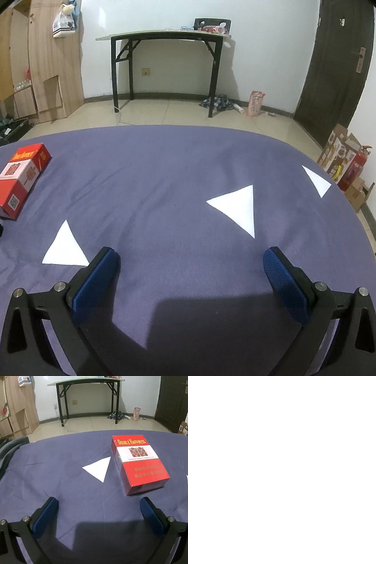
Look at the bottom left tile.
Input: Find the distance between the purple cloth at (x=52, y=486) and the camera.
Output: 11.9 cm.
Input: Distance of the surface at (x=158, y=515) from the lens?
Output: 6.4 cm.
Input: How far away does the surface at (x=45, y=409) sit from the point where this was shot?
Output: 142.1 cm.
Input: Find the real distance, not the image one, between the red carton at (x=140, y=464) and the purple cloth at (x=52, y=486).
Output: 11.4 cm.
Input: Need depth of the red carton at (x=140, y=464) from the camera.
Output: 10.6 cm.
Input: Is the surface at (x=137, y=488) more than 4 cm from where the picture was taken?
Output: Yep.
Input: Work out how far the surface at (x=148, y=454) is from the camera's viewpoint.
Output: 11.5 cm.
